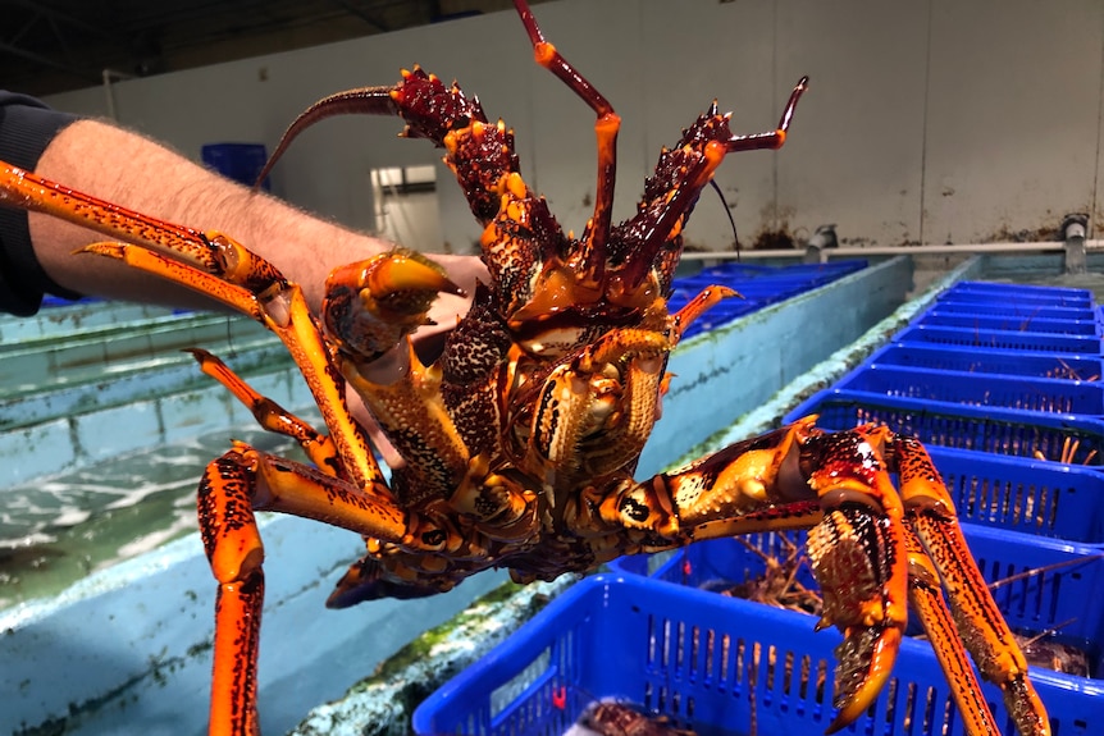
Q: What depth does the camera see the blue plastic crate seen at x=1020, y=293 at? Round it.
A: 3.2 meters
Q: Can you estimate how long the blue plastic crate seen at x=1020, y=293 is? Round it.
A: 0.6 meters
